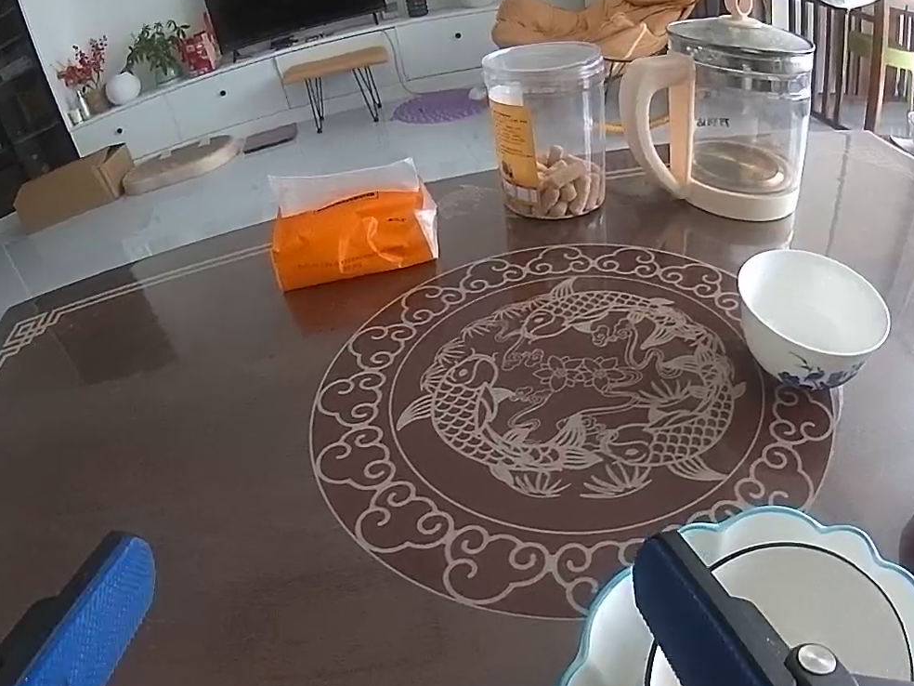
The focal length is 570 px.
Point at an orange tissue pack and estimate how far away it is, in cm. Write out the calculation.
Position in the image: (349, 234)
Opposite edges: (271, 236), (435, 214)
Span in the image = √((435 - 271)² + (236 - 214)²) = 165 px
Physical span ≈ 14.6 cm
Depth = focal length × physical span / span in the image = 570 × 14.6 / 165 = 50.4 cm
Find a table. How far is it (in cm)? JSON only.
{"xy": [196, 569], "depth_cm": 31.3}
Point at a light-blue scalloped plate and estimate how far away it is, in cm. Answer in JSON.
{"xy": [606, 662], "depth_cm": 18.5}
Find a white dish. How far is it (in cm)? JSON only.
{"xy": [820, 607], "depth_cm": 16.6}
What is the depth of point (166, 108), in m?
2.501
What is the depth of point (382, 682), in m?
0.245
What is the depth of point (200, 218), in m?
2.040
